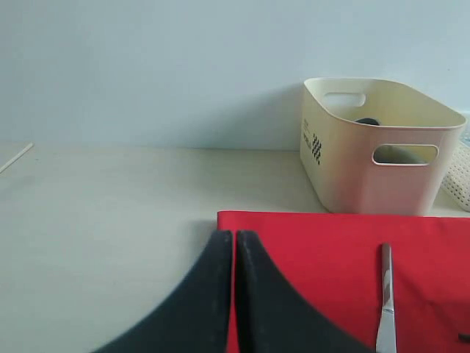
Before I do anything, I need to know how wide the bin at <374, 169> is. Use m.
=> approximately 0.239m
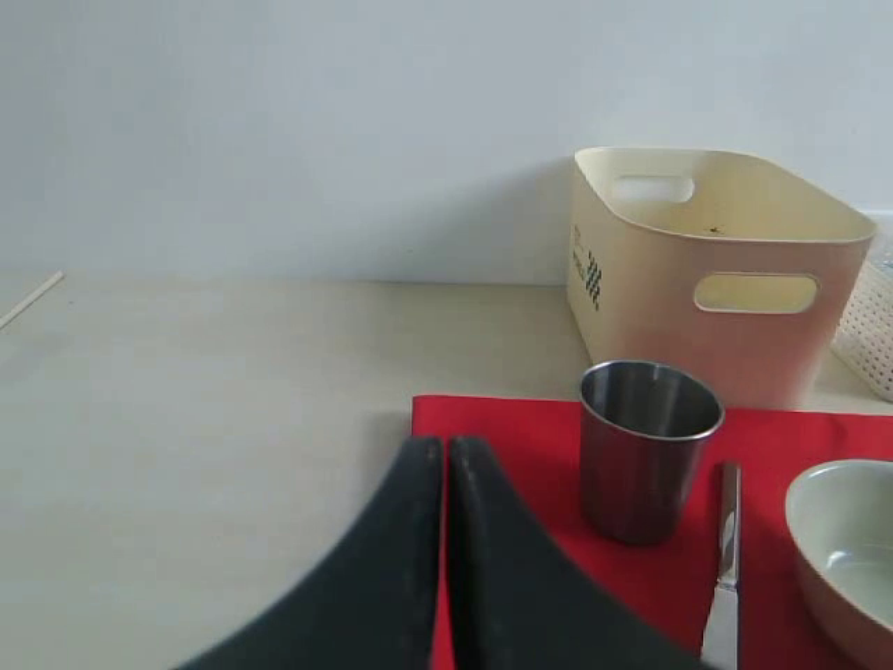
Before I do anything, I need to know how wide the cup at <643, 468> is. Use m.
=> approximately 0.064m
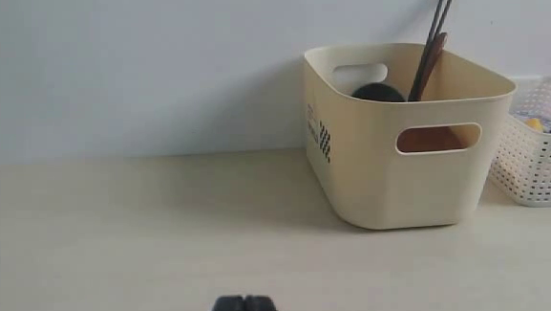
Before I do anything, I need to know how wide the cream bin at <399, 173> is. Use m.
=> approximately 0.234m
